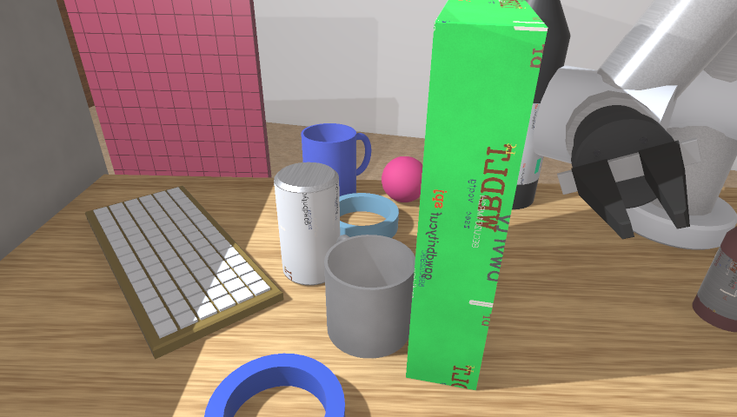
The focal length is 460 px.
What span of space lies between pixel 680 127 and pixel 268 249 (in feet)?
1.704

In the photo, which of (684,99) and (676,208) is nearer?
(676,208)

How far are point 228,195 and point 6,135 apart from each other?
26.8cm

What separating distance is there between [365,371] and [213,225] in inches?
11.43

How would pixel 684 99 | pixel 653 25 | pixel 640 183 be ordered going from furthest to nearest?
pixel 684 99
pixel 653 25
pixel 640 183

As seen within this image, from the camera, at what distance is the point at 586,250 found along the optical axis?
1.859 ft

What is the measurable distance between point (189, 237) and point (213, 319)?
5.92 inches

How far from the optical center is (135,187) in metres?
0.696

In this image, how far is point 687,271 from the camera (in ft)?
1.748

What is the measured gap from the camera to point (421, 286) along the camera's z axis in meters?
0.343

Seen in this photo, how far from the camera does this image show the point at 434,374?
0.386 metres

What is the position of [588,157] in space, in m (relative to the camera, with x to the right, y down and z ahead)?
(0.182, -0.042, 0.376)

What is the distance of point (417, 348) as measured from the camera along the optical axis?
37.5 cm

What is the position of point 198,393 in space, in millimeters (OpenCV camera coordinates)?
(-141, 154, 379)

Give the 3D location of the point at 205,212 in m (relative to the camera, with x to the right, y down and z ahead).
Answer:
(-0.217, 0.005, 0.607)

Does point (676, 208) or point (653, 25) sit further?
point (653, 25)

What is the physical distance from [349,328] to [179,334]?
0.158m

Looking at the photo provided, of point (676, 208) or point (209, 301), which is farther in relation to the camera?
point (209, 301)

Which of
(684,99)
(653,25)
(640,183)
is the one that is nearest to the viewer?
(640,183)

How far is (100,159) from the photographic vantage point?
2.371 feet

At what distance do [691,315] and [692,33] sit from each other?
0.914ft

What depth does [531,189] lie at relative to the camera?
2.119 feet

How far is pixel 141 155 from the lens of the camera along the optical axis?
160.2 centimetres
